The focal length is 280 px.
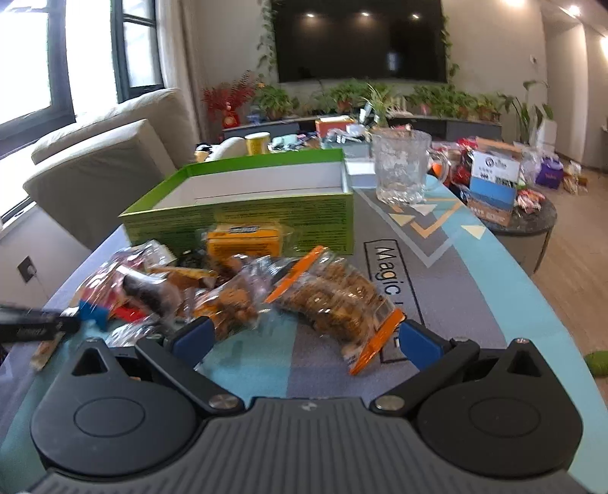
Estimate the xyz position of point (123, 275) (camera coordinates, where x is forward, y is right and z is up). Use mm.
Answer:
(224, -172, -22)

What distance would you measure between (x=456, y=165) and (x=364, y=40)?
74.97 inches

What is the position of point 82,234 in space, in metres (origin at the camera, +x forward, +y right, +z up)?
(0.780, -0.807, 0.066)

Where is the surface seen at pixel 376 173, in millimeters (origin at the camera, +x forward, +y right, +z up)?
(391, 100, 115)

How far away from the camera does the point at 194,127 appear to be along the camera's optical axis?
215.2 cm

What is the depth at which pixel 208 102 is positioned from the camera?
2212 millimetres

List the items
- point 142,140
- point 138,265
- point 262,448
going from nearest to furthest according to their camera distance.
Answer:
point 262,448 → point 138,265 → point 142,140

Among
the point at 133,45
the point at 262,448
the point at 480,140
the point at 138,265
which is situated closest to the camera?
the point at 262,448

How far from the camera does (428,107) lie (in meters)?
2.18

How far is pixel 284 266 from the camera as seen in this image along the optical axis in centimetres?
21.8

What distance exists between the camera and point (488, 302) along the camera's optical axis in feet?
0.69

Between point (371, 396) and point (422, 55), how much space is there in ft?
9.28

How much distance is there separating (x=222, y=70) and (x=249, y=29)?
1.552 feet

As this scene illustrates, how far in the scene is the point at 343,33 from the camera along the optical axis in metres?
1.93

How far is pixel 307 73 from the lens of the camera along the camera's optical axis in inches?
85.26

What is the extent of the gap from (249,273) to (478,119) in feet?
9.45

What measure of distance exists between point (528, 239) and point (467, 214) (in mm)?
532

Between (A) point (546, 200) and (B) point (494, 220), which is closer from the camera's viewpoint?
(B) point (494, 220)

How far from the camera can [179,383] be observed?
6.1 centimetres

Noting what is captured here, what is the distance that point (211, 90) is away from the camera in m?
2.19

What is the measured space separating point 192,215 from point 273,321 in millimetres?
148

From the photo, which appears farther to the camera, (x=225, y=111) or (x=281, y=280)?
(x=225, y=111)
